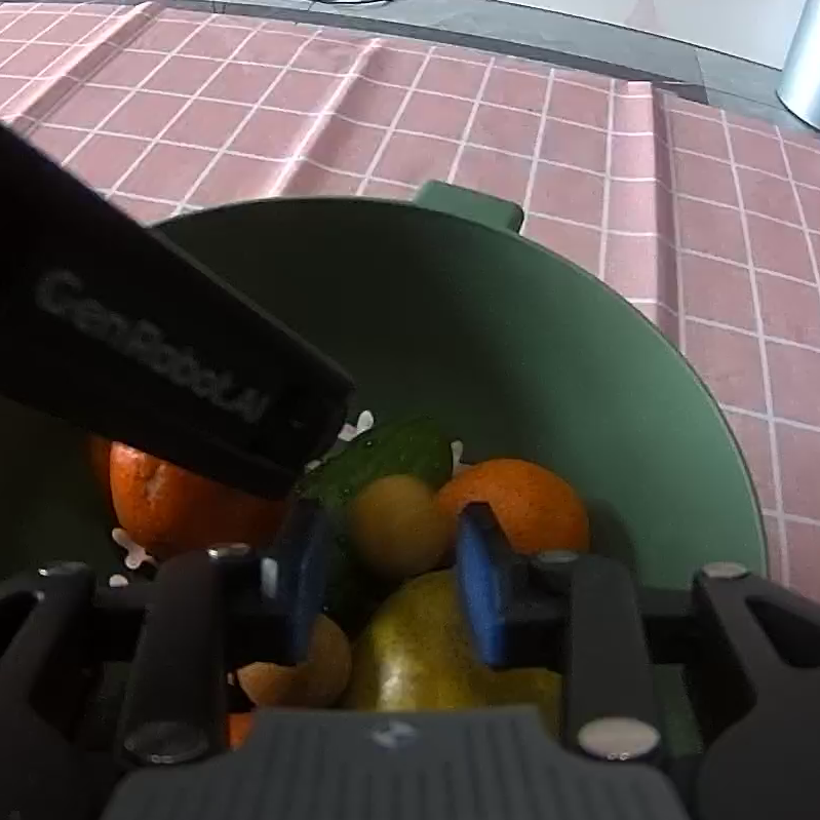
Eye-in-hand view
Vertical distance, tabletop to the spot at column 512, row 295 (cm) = 6.5
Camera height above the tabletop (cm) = 21.3
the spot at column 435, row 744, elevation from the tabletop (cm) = 15.1
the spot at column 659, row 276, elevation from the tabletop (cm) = 0.0
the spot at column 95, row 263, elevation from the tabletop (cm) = 16.9
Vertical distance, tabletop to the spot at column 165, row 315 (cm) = 16.0
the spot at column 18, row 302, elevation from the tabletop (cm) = 16.9
